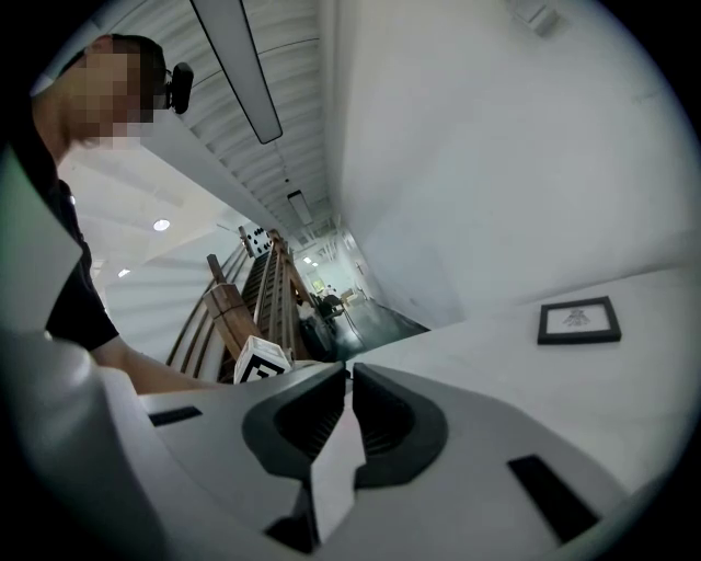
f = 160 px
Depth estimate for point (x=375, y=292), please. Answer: Close to 375.5 centimetres.
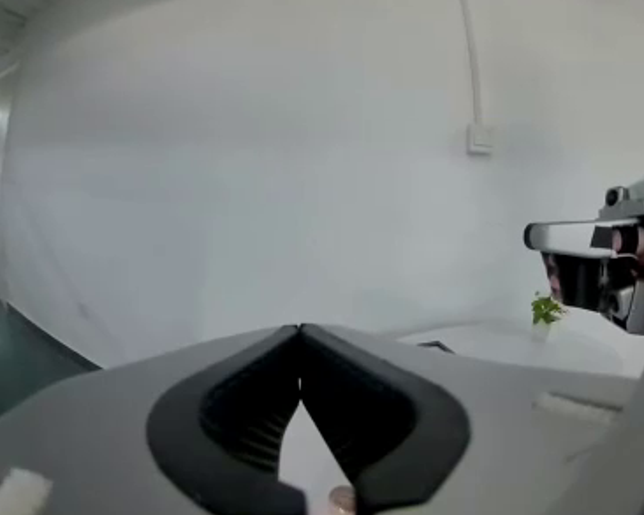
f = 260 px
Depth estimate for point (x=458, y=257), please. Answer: Close to 85.5 centimetres.
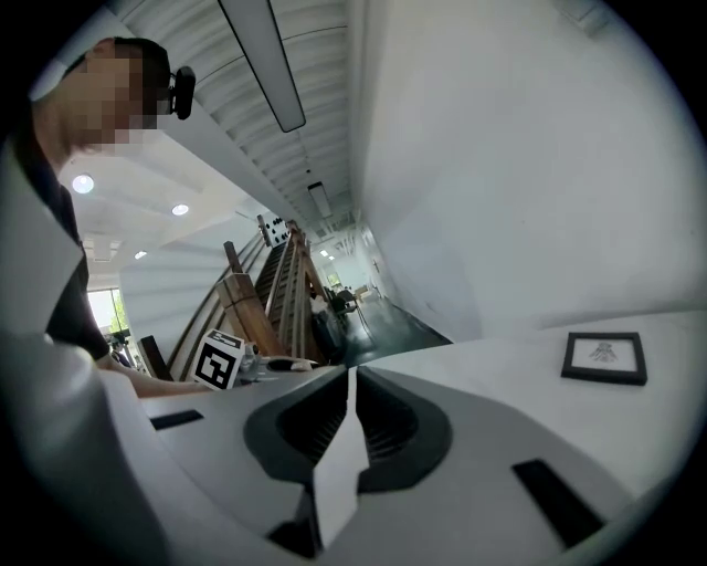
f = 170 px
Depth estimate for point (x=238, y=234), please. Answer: Close to 368.3 centimetres.
